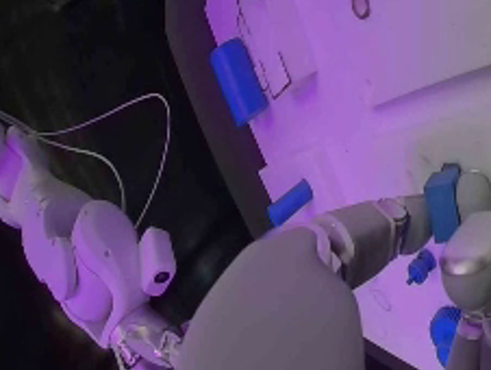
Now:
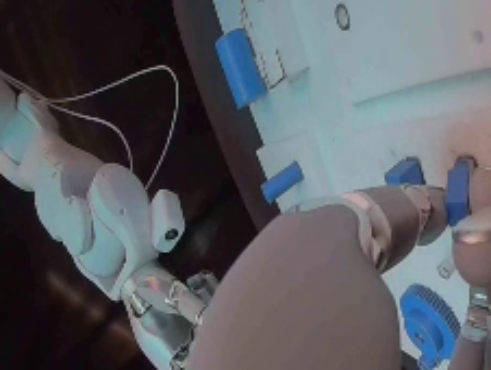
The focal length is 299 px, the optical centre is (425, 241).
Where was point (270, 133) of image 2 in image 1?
[273, 151]
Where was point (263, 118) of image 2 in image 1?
[265, 135]
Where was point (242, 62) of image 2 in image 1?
[239, 73]
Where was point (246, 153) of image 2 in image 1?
[247, 175]
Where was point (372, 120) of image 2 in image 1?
[397, 124]
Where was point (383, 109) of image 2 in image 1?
[411, 110]
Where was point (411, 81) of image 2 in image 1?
[452, 70]
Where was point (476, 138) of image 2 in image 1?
out of view
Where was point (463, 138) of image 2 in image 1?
out of view
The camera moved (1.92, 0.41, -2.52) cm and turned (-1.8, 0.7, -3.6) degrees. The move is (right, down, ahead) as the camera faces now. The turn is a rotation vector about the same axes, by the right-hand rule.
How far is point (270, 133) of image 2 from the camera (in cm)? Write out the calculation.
Match in image 1: (273, 151)
Lens distortion: too large to triangulate
Depth by eye: about 29.9 cm
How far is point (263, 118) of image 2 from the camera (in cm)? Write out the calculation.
Match in image 1: (265, 135)
Lens distortion: too large to triangulate
Depth by eye: about 29.4 cm
